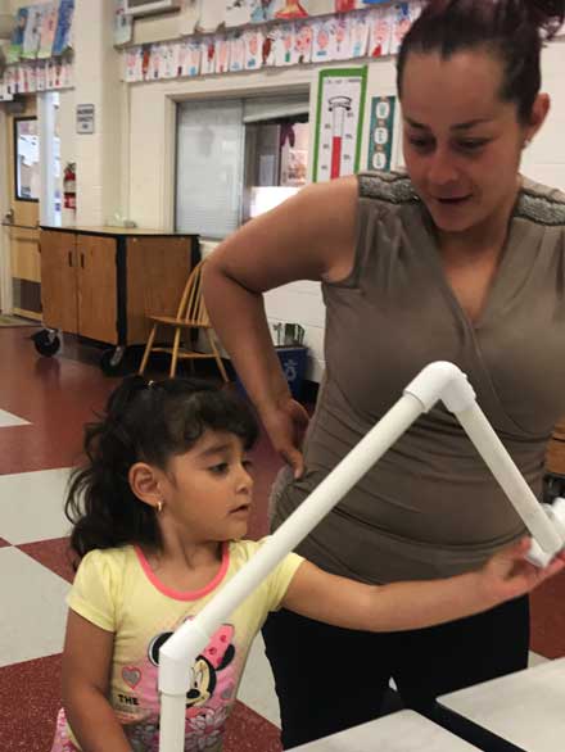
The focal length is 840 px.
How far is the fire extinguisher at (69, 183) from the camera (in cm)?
668.8
